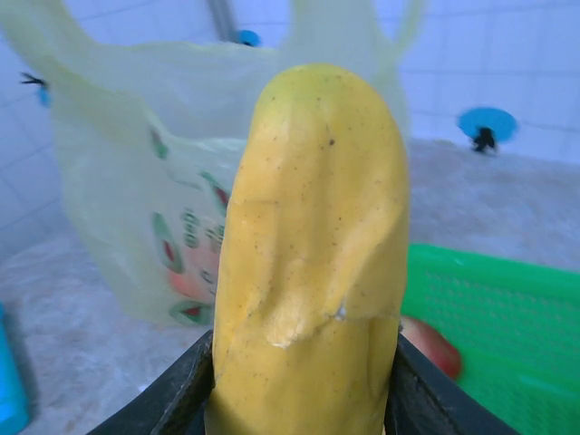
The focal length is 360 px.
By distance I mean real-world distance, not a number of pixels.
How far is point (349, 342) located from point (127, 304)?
397 mm

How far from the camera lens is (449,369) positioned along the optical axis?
28.4 centimetres

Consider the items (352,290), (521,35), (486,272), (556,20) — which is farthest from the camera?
(521,35)

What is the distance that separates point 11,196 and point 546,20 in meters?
0.85

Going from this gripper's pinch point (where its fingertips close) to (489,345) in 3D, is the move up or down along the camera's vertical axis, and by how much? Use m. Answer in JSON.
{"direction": "down", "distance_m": 0.070}

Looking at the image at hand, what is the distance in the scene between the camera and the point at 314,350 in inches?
2.59

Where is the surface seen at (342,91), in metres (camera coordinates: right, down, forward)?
(0.010, -0.025, 0.070)

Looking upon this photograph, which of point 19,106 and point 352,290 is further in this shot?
point 19,106

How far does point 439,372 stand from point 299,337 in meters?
0.03

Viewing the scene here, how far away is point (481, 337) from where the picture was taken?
0.29 meters

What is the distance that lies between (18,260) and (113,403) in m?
0.38

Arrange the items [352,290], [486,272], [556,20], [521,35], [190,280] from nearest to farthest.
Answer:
[352,290]
[486,272]
[190,280]
[556,20]
[521,35]

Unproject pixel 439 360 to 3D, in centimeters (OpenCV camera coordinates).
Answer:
(11.7, 11.3, 28.1)

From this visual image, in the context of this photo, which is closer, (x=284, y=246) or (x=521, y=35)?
(x=284, y=246)

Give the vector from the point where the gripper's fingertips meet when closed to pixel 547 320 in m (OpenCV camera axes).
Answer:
(0.180, 0.039, 0.156)

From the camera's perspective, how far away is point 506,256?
385mm

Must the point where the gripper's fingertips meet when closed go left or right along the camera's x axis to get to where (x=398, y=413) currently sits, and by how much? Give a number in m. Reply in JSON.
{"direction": "right", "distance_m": 0.021}

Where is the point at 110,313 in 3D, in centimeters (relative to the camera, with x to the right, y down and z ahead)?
(-23.1, 12.0, 44.3)

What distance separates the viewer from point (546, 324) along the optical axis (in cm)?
25.4

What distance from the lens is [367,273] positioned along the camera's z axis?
2.68 inches

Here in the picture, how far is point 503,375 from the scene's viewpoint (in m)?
0.29

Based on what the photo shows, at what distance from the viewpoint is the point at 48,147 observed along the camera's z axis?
0.63 metres

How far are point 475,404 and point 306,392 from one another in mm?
29

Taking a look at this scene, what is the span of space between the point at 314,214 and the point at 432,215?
43.1 centimetres

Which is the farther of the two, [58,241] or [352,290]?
[58,241]

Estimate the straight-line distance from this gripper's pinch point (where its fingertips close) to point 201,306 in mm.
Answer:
311

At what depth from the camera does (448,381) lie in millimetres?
64
